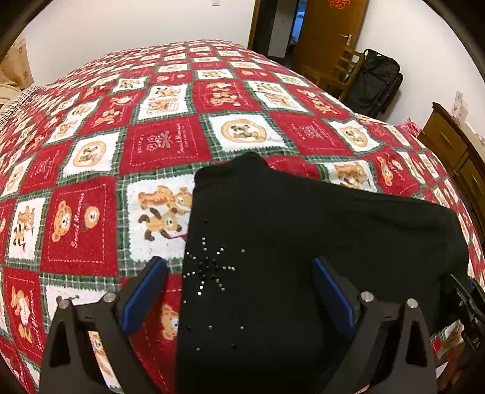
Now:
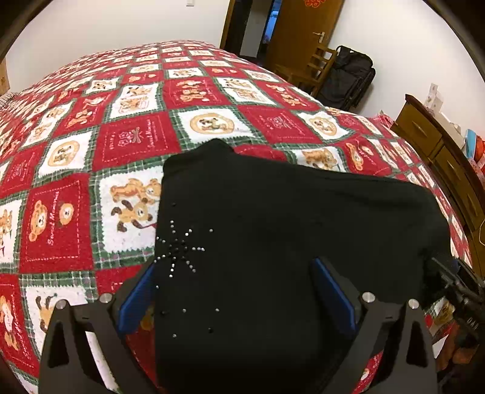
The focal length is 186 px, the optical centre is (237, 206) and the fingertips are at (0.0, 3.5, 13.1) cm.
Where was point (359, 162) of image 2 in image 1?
[389, 177]
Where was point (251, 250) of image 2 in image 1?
[282, 272]
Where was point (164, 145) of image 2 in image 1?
[194, 152]
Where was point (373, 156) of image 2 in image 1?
[402, 171]
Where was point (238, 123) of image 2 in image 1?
[270, 131]
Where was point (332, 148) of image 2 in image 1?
[364, 162]
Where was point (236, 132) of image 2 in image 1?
[269, 142]
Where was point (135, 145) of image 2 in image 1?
[164, 149]
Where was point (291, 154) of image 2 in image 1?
[323, 167]
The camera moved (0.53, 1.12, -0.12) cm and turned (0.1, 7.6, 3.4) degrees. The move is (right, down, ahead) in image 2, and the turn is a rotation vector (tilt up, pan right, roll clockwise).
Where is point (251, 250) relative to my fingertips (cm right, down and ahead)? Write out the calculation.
In image 1: (282, 272)
Lens distortion: too large to triangulate
Depth by eye: about 10.5 cm
Right of the camera = (x - centre x) * depth / focal length = (251 - 237) * 10.5 / 186 = 0.8 cm
Down from the camera = (y - centre y) * depth / focal length = (250 - 206) * 10.5 / 186 = 2.5 cm
From the fingertips = (right, down, depth) - fingertips = (0.8, 2.5, 10.5) - (0.0, 3.5, 13.1) = (0.8, -1.0, -2.6) cm
Between the fingers? maybe
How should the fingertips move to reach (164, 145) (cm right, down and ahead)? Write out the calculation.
In image 1: (194, 152)
Lens distortion: small
Without the rotation = (194, 152) rotated by (-0.1, -7.6, -3.4) degrees = (164, 154)
Parallax in y = 154 - 145 = 9 px, too small to triangulate
Depth by eye: about 17.1 cm
Right of the camera: about -7.4 cm
Down from the camera: about -6.2 cm
From the fingertips = (right, down, depth) - fingertips = (-7.4, -6.2, 17.1) - (0.0, 3.5, 13.1) = (-7.4, -9.7, 4.0) cm
Between the fingers? no
